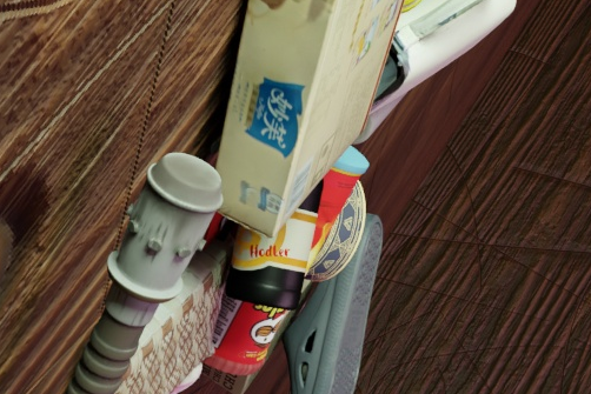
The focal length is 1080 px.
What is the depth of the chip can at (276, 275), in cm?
93.7
